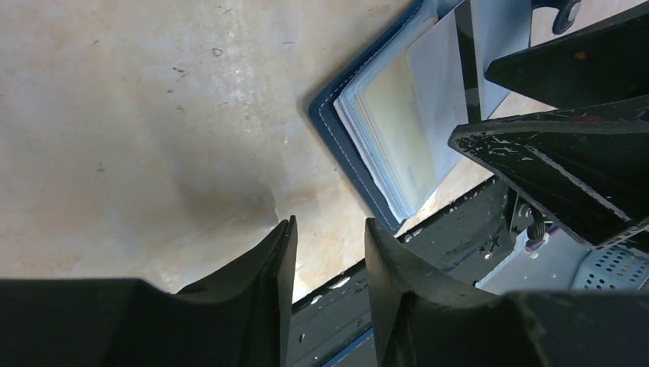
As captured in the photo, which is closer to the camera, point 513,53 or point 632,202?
point 632,202

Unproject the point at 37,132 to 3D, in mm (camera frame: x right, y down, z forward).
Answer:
(-82, -14, 91)

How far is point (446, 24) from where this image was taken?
155 mm

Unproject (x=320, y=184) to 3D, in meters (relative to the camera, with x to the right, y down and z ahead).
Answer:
(-0.005, 0.000, 0.161)

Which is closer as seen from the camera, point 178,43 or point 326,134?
point 178,43

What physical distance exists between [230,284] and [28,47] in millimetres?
80

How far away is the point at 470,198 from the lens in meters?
0.26

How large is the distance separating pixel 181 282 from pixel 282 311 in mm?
63

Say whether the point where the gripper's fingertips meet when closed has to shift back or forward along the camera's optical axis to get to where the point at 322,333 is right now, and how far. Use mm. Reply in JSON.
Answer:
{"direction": "forward", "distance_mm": 58}

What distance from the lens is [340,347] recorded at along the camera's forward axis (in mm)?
226

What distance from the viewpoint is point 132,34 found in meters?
0.10

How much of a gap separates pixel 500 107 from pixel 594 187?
11.3 cm

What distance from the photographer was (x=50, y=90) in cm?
8.9

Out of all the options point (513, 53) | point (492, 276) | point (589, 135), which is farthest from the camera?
point (492, 276)

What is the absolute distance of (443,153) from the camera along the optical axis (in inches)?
7.58

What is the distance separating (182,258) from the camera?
132 mm

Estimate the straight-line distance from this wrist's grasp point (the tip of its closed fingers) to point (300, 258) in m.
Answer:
0.03

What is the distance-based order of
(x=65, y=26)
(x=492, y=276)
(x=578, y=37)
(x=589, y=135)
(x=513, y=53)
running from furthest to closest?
(x=492, y=276), (x=513, y=53), (x=578, y=37), (x=589, y=135), (x=65, y=26)

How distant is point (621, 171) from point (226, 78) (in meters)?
0.15

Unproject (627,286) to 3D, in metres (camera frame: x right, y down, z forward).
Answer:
(0.495, 0.171, 0.543)

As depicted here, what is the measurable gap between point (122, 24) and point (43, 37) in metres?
0.02

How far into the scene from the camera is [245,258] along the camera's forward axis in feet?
0.32

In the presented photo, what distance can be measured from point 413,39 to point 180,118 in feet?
0.34

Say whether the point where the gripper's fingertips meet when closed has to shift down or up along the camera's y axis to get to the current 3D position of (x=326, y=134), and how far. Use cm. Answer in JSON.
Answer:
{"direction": "up", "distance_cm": 4.1}

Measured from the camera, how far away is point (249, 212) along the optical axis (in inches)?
5.63

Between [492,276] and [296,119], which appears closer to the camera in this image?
[296,119]

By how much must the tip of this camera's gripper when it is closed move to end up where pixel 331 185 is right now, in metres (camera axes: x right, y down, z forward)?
(0.001, -0.018, 0.016)
